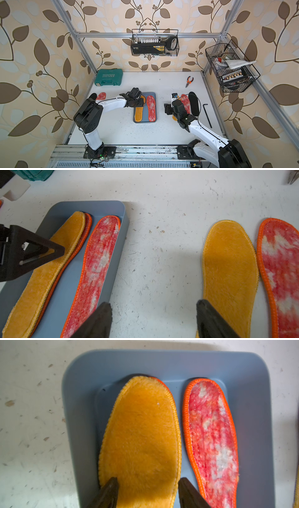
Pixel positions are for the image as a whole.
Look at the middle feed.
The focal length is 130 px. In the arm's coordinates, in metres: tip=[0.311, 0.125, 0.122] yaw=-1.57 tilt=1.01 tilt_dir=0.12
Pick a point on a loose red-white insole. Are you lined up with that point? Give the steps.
Loose red-white insole: at (293, 283)
Where the gripper would land if lowered vertically: (167, 313)
Offset right in the image: about 0.172 m
Offset up in the image: about 0.034 m
Image right, in the arm's axes = (cos(yaw), sin(yaw)) = (cos(-1.57), sin(-1.57)) = (0.001, -1.000)
Image up, in the arm's axes = (-sin(yaw), cos(yaw)) = (1.000, 0.001)
Move = offset right * image right + offset up * image up = 0.172 * (0.001, -1.000) + 0.034 * (1.000, 0.001) = (0.034, -0.172) m
Target = tip + move = (0.311, 0.125) + (0.034, -0.172) = (0.345, -0.047) m
Length of the move = sqrt(0.034^2 + (-0.172)^2) = 0.175 m
Lined up (within 0.02 m)? 0.175 >= 0.02, so no
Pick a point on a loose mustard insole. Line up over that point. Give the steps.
Loose mustard insole: at (230, 273)
Where the gripper would land if lowered vertically: (167, 313)
Offset right in the image: about 0.098 m
Offset up in the image: about 0.051 m
Image right, in the arm's axes = (cos(yaw), sin(yaw)) = (cos(-1.57), sin(-1.57)) = (0.001, -1.000)
Image up, in the arm's axes = (-sin(yaw), cos(yaw)) = (1.000, 0.001)
Move = offset right * image right + offset up * image up = 0.098 * (0.001, -1.000) + 0.051 * (1.000, 0.001) = (0.051, -0.098) m
Target = tip + move = (0.311, 0.125) + (0.051, -0.098) = (0.362, 0.027) m
Length of the move = sqrt(0.051^2 + (-0.098)^2) = 0.110 m
Already lined up (within 0.02 m)? 0.110 >= 0.02, so no
